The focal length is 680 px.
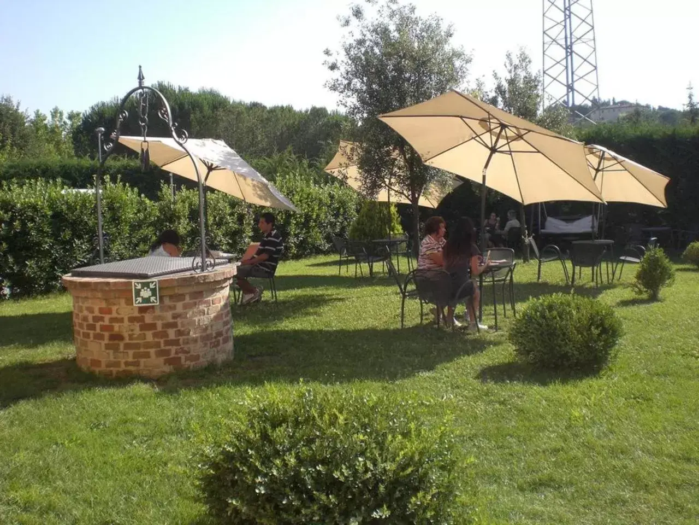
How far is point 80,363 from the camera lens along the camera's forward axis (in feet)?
19.2

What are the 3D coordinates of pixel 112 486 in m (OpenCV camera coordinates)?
(-1.25, 1.18, 3.58)

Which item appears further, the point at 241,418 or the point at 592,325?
the point at 592,325

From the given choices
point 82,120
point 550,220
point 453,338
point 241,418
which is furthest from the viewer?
point 82,120

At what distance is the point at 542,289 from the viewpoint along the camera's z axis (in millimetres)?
10656

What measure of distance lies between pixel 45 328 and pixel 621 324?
641 cm

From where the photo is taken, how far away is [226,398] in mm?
5035

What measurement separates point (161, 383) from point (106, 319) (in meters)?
0.69

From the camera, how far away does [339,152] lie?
1216 centimetres

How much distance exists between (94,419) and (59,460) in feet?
2.37

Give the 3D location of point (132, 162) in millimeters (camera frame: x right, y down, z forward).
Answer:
(-7012, -3227, 21984)

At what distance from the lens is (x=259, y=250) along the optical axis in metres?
9.45

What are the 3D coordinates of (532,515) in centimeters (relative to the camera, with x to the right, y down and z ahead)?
(88, 122, 327)

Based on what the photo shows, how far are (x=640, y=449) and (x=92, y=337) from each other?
4230mm

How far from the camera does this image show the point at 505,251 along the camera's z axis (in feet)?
28.4

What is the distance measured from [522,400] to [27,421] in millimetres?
3492

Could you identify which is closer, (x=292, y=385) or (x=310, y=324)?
(x=292, y=385)

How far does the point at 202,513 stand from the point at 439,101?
205 inches

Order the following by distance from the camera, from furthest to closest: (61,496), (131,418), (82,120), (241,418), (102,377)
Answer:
(82,120) → (102,377) → (131,418) → (61,496) → (241,418)

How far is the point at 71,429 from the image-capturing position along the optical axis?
4438 millimetres

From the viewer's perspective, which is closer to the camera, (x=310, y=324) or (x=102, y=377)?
(x=102, y=377)

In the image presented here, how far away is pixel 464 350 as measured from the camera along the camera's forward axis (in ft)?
22.0

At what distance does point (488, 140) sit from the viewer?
9.14 metres
